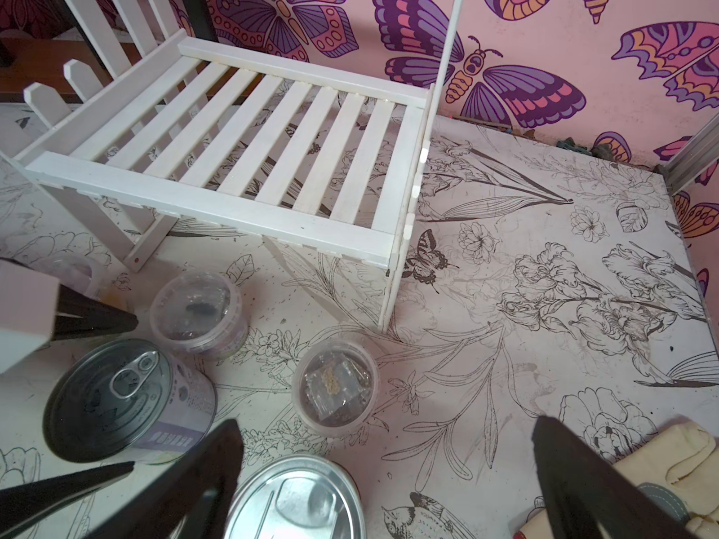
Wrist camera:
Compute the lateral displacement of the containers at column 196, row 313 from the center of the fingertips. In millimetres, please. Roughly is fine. left 170 mm
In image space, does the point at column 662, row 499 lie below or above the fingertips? below
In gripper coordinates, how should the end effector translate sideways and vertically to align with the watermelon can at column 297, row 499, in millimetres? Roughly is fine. left 49 mm, down 84 mm
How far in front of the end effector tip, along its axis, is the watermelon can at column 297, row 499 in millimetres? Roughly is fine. ~27 mm
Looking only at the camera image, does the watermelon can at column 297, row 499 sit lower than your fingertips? yes
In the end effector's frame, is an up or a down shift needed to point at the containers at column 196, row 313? down
